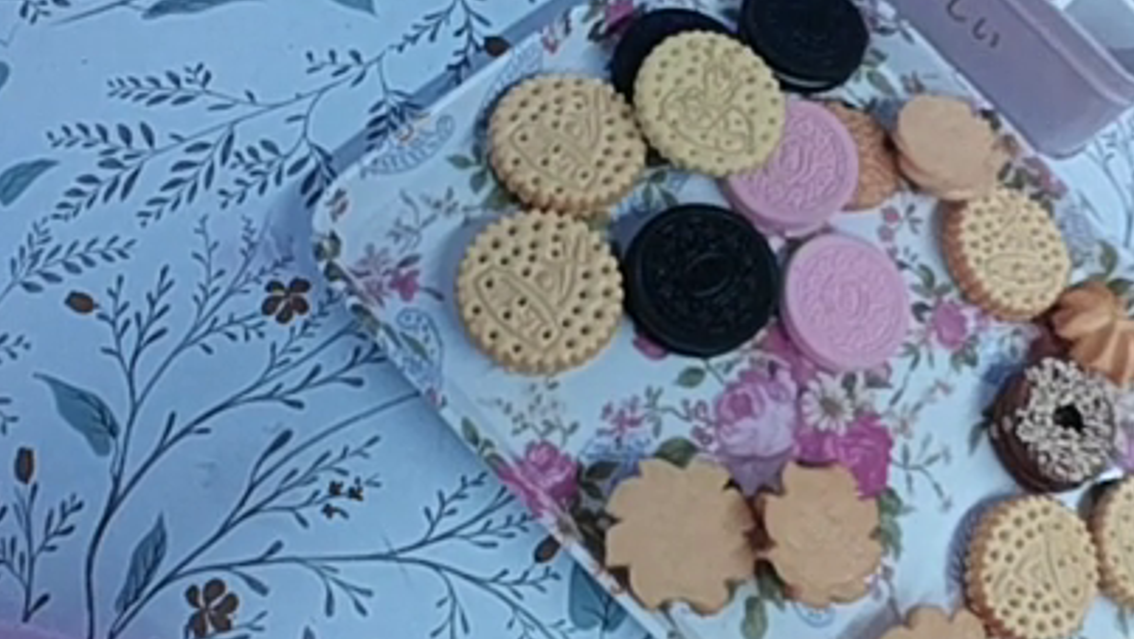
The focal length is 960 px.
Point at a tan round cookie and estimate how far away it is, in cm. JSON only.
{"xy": [538, 288], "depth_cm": 26.7}
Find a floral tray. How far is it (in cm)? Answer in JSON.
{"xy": [395, 223], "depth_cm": 27.5}
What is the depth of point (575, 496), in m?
0.26
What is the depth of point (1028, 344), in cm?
30.9
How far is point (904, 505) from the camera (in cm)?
28.1
